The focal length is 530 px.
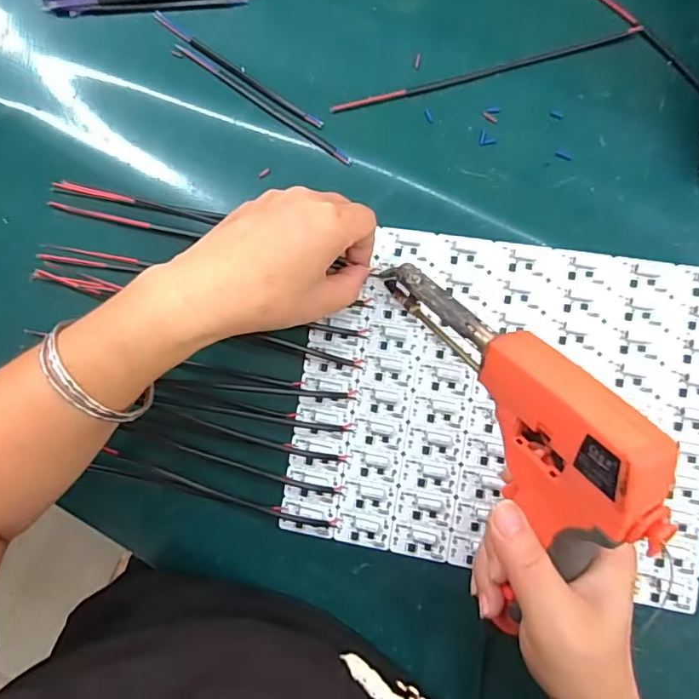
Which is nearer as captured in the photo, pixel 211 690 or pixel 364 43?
pixel 211 690

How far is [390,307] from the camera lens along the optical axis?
13.31 inches

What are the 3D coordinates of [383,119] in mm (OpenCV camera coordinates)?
(21, -150, 336)

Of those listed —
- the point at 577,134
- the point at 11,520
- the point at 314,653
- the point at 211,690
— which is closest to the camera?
the point at 211,690

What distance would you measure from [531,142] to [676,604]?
28.7 centimetres

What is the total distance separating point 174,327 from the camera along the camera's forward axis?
0.810ft

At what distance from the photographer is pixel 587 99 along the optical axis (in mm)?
327

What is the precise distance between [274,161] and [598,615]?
29.9 centimetres

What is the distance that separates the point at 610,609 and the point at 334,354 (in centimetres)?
19.0

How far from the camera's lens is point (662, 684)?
13.15 inches

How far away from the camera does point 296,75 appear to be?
1.116ft

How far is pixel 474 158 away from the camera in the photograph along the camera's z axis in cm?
33.4

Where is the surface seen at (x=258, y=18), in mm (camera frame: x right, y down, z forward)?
(-62, -226, 343)

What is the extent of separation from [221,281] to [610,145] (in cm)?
25.2

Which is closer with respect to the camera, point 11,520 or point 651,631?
point 11,520

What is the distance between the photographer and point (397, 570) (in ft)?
1.122

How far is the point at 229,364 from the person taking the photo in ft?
1.130

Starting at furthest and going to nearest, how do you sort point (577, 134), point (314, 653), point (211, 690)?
point (577, 134)
point (314, 653)
point (211, 690)

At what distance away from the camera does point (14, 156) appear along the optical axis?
34.8 cm

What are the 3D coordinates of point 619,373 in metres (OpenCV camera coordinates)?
(0.159, 0.012, 0.328)

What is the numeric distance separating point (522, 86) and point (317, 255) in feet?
0.607

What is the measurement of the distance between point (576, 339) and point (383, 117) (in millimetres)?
183

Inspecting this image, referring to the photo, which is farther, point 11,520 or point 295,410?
point 295,410
